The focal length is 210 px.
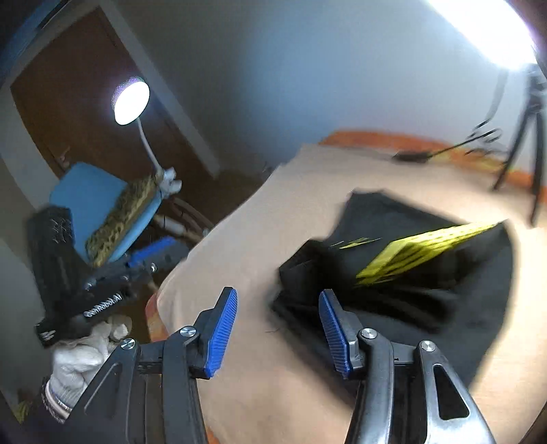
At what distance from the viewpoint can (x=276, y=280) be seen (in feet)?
0.88

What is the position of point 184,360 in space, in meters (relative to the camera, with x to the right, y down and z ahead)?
(-0.032, 0.044, 0.061)

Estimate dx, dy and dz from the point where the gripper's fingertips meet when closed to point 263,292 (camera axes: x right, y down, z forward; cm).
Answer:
(-1.6, 3.5, 13.2)

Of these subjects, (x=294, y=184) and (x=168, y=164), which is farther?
(x=168, y=164)

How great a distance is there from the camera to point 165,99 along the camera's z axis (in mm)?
1009

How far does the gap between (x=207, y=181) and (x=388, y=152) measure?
131.8cm

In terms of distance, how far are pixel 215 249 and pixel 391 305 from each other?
291mm

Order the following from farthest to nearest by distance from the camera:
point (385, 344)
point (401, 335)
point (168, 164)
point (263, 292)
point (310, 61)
point (168, 164)
point (310, 61)
point (263, 292)
point (401, 335)
point (385, 344)

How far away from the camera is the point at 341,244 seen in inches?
9.68

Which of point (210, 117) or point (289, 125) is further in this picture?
point (210, 117)

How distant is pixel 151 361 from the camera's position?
0.06m

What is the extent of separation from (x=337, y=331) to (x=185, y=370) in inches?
2.40

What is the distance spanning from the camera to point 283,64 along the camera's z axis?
43.1 cm

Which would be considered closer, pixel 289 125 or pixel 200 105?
pixel 289 125

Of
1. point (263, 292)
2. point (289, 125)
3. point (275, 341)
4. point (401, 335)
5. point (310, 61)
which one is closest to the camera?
point (401, 335)

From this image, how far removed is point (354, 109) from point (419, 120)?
6.47 inches

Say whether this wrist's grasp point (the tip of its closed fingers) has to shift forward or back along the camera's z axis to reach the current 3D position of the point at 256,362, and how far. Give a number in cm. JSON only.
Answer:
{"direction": "forward", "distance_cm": 7.3}

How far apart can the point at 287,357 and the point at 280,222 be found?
20.7 centimetres

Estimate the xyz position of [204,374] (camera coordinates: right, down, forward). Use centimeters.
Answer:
(-2.6, 5.0, 6.1)

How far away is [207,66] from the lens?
2.042ft

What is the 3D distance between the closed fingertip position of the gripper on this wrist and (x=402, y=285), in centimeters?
12.7

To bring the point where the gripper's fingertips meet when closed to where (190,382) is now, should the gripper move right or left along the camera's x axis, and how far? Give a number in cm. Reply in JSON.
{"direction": "left", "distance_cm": 2.8}

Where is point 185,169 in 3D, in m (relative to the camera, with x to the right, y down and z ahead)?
(-0.620, -0.462, 1.312)

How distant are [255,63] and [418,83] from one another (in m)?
0.48

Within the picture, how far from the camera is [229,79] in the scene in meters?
0.62

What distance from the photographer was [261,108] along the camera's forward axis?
654 mm

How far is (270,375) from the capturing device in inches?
7.36
